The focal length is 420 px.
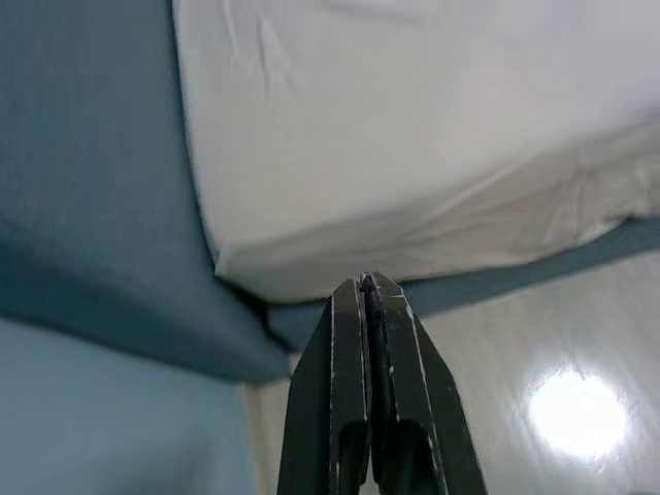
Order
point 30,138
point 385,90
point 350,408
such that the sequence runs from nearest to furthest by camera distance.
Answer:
point 350,408
point 30,138
point 385,90

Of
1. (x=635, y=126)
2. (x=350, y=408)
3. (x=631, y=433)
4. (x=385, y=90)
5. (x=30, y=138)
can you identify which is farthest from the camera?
(x=631, y=433)

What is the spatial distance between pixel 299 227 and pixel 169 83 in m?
0.319

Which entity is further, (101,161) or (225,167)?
(225,167)

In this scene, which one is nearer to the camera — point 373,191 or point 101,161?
point 101,161

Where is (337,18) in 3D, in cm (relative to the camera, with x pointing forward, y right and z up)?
(60.1, 0.6, 33.4)

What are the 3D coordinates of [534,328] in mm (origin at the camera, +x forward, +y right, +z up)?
(752, 365, -147)

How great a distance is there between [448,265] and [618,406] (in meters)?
0.407

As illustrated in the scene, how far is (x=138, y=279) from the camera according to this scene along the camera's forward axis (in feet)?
1.188

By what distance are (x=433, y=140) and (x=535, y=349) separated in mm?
477

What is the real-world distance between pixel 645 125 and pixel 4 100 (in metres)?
0.550

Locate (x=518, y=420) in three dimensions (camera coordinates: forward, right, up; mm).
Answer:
(700, 312, -292)

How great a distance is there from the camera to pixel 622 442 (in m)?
0.656

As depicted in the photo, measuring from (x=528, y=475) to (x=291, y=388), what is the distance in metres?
0.756

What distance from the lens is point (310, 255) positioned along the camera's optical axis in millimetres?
493

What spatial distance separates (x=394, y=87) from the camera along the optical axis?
1.678 feet

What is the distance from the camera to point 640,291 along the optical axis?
2.441ft

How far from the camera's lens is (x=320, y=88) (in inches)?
21.60

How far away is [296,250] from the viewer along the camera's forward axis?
0.486 metres

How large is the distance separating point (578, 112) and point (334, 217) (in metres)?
0.273

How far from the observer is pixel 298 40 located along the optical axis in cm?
60.4

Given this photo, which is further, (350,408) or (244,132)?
(244,132)

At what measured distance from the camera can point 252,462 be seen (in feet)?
2.411
